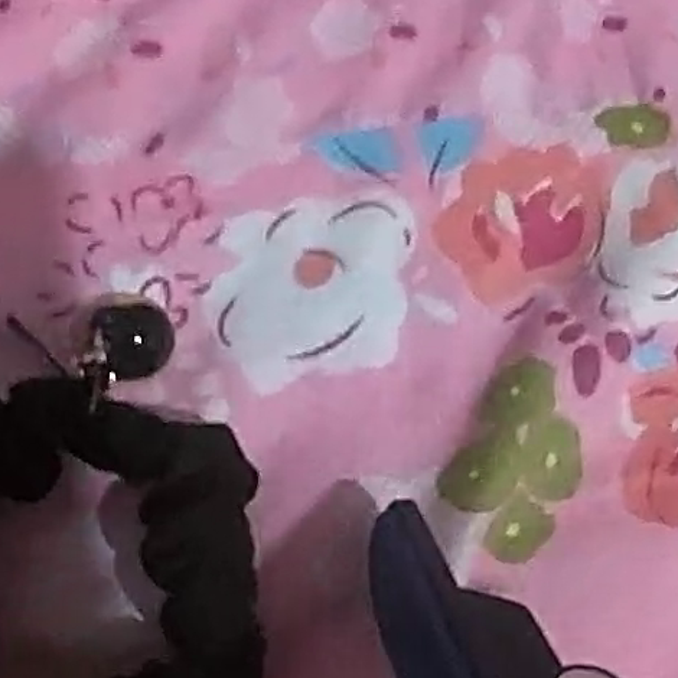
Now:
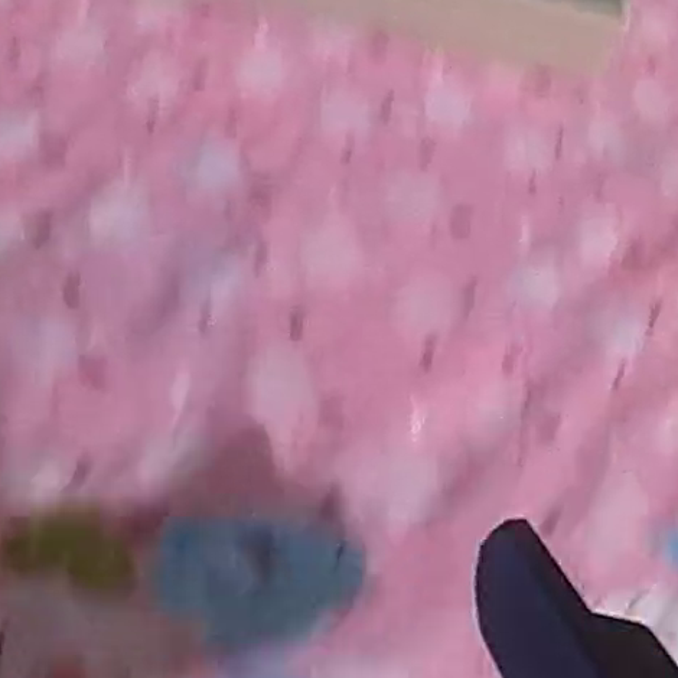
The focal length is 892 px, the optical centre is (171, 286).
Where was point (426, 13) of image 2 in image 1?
out of view
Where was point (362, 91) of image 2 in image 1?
out of view
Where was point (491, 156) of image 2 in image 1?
out of view
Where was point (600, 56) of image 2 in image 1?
out of view
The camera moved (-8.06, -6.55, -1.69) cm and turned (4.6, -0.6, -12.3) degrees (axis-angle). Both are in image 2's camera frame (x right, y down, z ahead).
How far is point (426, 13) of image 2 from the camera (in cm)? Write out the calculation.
In image 1: out of view, so can't triangulate
Estimated depth ≈ 23.9 cm
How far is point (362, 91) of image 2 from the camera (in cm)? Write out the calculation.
In image 1: out of view, so can't triangulate
Estimated depth ≈ 24.1 cm
